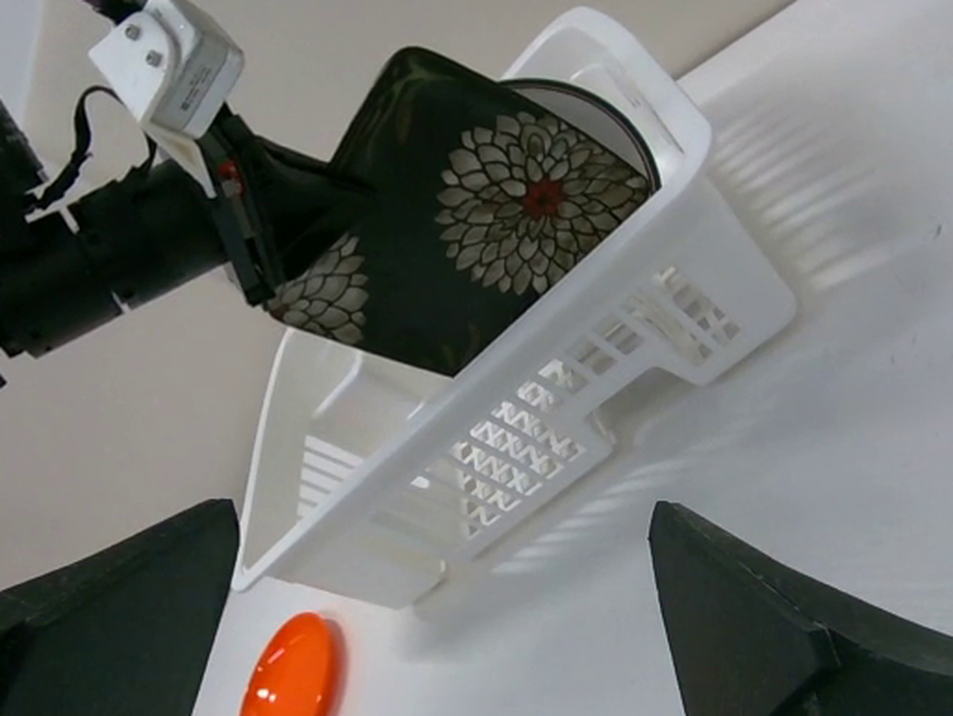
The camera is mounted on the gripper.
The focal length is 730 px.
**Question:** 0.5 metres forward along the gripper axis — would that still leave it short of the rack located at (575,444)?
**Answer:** nope

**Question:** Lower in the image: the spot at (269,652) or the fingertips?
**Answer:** the spot at (269,652)

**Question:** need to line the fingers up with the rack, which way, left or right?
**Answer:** right

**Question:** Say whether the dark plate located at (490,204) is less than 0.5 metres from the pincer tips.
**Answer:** yep

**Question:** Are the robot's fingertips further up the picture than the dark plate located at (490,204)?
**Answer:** nope

